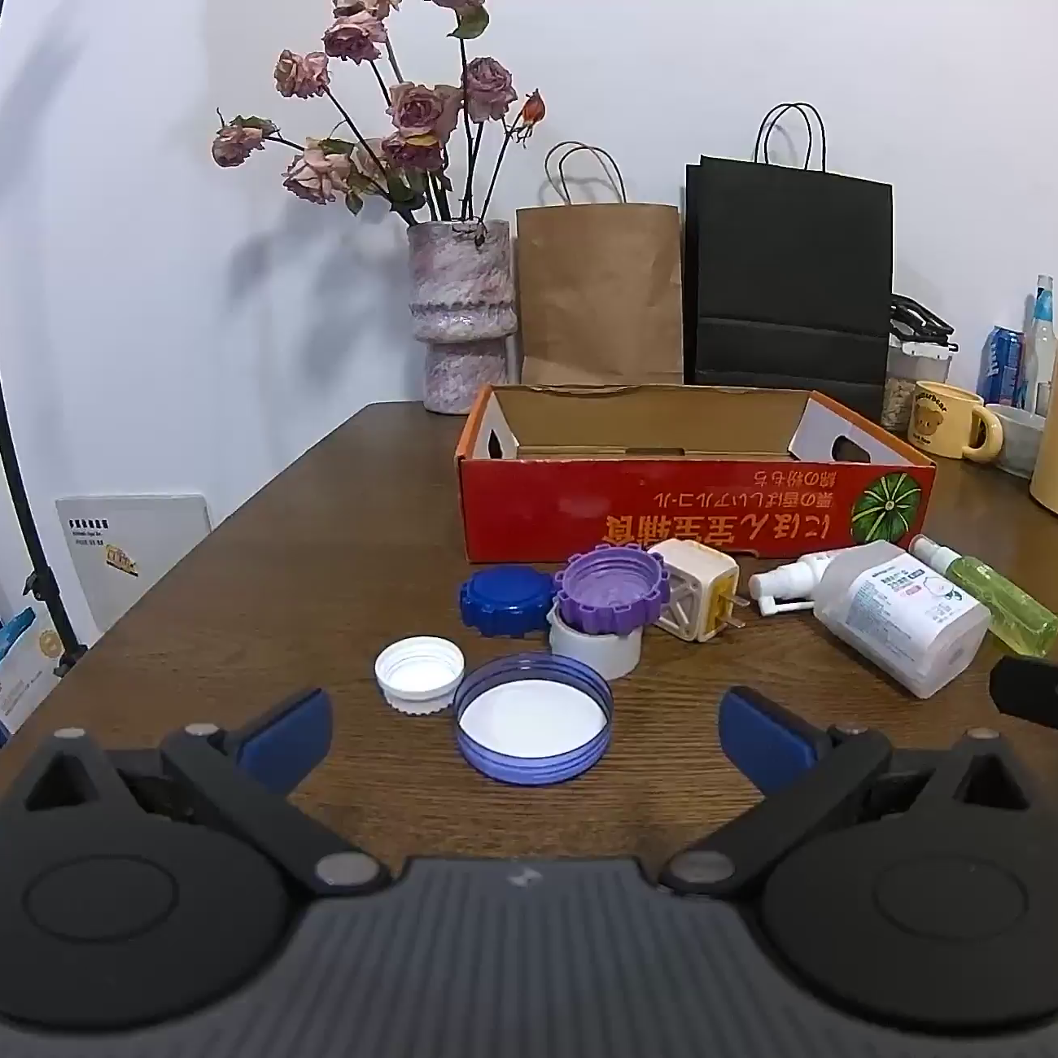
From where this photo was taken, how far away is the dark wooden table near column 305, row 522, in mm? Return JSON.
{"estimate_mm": 472}
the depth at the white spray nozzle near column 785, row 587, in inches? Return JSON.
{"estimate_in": 13.1}
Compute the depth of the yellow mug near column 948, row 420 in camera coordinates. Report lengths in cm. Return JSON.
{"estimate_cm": 60.5}
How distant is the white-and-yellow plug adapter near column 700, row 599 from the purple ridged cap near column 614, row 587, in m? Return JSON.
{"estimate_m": 0.049}
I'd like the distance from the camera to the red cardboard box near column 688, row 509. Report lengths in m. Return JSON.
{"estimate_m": 0.378}
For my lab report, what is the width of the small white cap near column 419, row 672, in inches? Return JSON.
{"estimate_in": 1.6}
